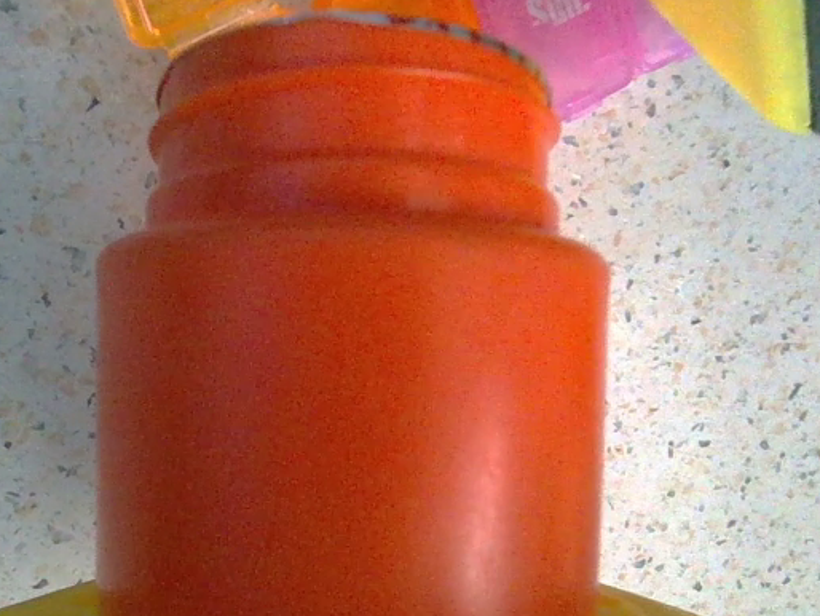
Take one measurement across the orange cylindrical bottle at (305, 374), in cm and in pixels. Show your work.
Actual span ≈ 4.6 cm
Edge pixels: (99, 373), (604, 376)
Apparent span = √((604 − 99)² + (376 − 373)²) = 505 px
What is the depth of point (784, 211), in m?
0.165
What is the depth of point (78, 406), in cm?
12.8
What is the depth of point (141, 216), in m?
0.123
